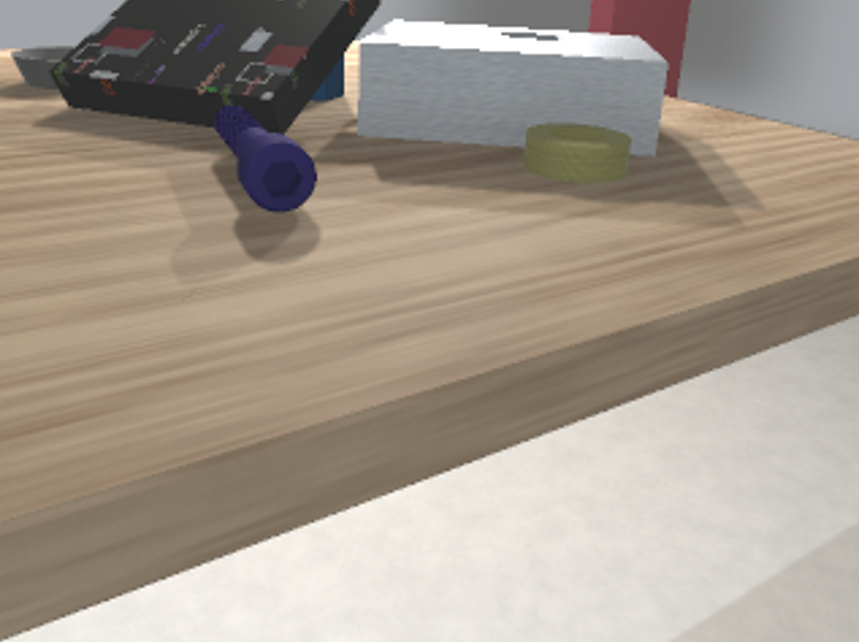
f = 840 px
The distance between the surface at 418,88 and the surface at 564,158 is 0.112 meters.
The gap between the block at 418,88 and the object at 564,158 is 0.014 meters.
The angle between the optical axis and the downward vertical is 65°.
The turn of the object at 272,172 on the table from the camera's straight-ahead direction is 23°.
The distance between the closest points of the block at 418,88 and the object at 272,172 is 0.071 meters.
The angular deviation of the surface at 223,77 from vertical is 63°.
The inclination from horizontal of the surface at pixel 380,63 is 90°.
